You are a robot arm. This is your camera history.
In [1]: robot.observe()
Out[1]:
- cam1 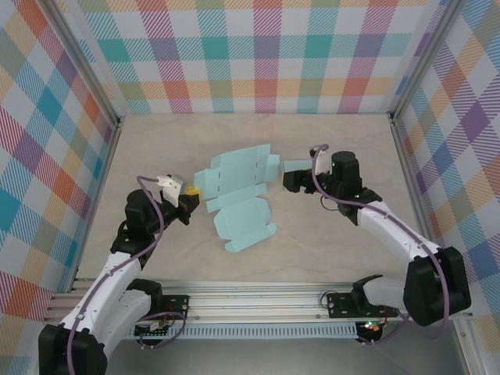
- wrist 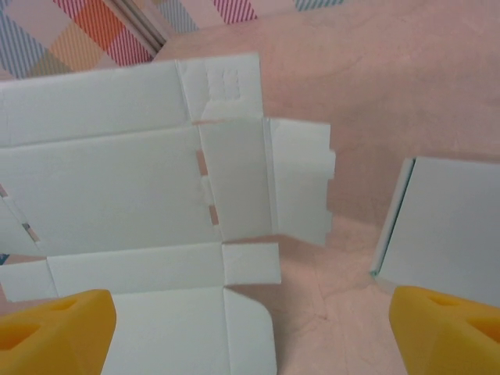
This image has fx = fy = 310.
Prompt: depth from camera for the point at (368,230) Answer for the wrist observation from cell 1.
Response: Approx. 277 mm.

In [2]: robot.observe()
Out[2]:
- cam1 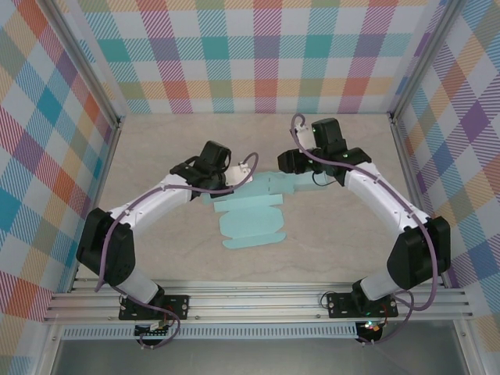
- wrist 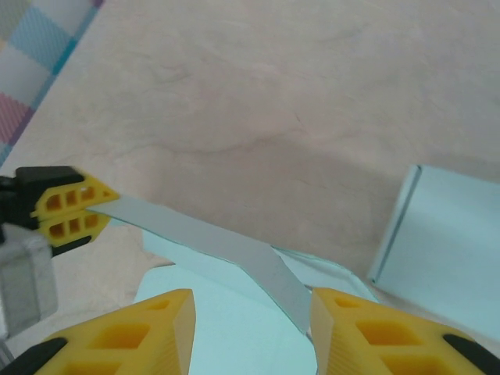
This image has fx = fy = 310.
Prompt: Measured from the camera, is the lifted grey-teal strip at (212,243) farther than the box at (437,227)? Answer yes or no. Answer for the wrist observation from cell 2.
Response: No.

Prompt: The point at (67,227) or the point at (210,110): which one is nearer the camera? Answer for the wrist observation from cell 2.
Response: The point at (67,227).

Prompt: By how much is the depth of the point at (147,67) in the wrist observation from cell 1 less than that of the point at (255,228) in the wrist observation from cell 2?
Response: 162 mm.

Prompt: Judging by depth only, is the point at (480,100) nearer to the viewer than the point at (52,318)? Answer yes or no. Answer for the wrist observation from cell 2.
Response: Yes.

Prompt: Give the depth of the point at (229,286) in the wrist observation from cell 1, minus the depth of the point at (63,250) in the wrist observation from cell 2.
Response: 67 mm.

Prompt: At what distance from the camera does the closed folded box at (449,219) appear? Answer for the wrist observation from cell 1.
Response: Approx. 210 mm.

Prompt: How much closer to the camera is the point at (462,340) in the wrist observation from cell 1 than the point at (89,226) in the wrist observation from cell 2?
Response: 155 mm.

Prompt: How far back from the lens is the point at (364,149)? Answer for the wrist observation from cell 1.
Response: Approx. 321 mm.

